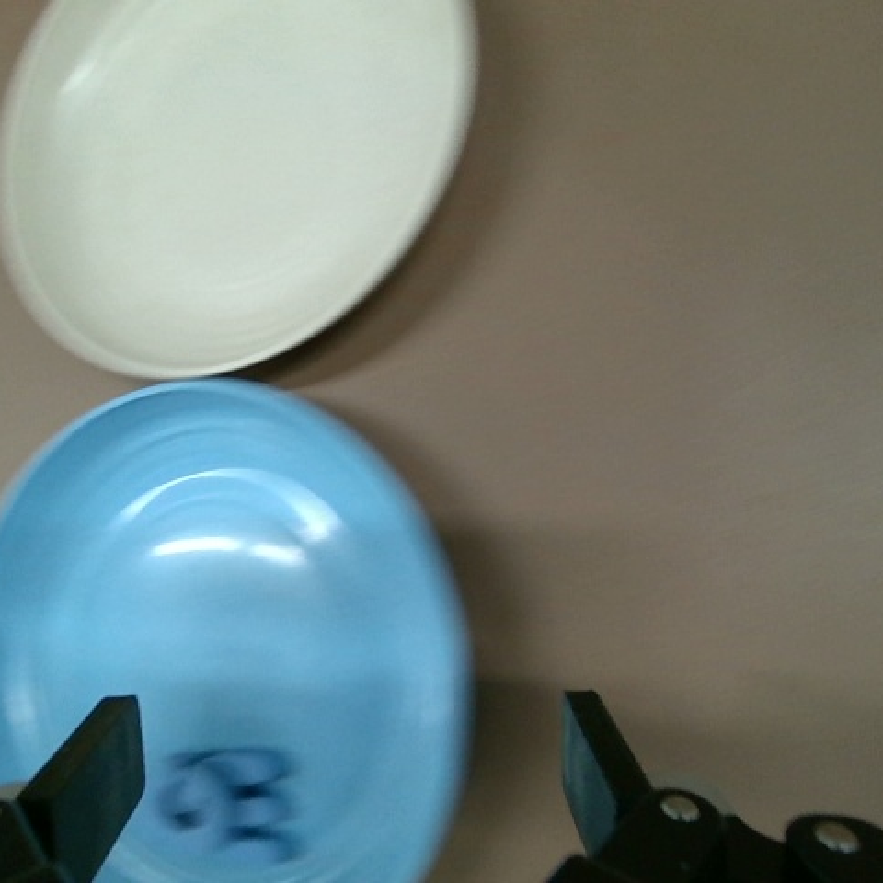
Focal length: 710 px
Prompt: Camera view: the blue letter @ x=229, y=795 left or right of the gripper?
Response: Left!

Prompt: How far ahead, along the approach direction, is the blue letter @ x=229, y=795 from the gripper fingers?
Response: 7.6 centimetres.

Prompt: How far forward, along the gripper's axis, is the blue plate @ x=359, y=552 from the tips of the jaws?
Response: About 8.5 centimetres, forward only.

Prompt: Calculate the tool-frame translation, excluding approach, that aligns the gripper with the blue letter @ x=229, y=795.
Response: Go 4.8 centimetres to the left and 7.2 centimetres down.

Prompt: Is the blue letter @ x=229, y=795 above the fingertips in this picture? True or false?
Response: False.

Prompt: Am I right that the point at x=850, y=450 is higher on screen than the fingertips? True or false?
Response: True.

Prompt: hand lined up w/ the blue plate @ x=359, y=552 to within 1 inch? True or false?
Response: true

